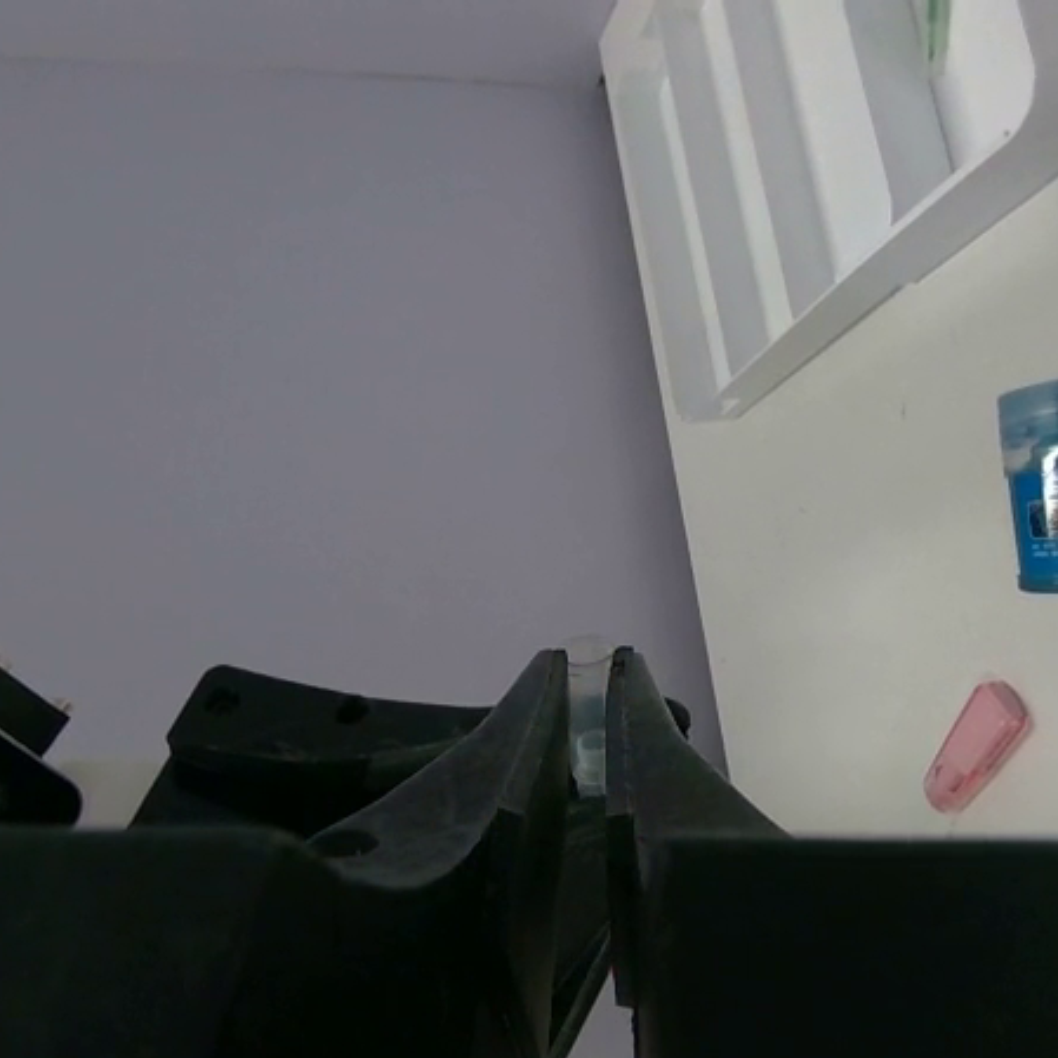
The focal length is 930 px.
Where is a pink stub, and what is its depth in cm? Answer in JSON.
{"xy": [990, 729], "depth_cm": 42.0}
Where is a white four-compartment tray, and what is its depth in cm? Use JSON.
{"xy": [807, 166], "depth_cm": 50.9}
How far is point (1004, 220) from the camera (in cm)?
38.9
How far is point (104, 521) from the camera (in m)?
0.646
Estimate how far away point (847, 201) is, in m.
0.483
